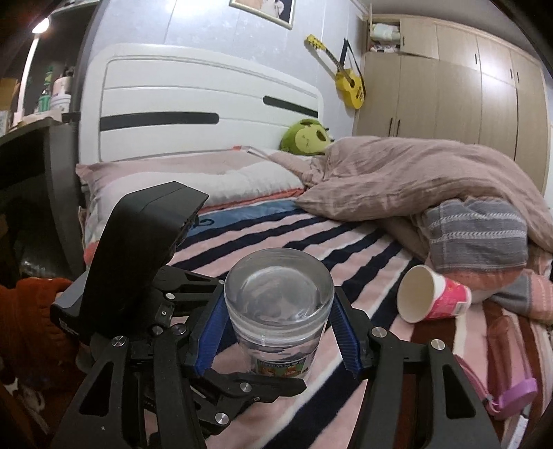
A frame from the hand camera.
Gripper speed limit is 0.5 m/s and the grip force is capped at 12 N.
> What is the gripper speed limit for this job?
0.5 m/s
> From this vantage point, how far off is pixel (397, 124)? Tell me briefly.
The camera is separated from pixel (397, 124) by 63.6 inches.
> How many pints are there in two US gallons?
There are 16 pints in two US gallons.
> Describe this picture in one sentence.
A black and blue gripper holds a cylindrical container with a silver end above a bed with striped bedding, with pillows, a blanket and a few toys around and cabinets in the background.
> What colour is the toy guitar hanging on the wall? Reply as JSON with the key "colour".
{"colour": "yellow"}
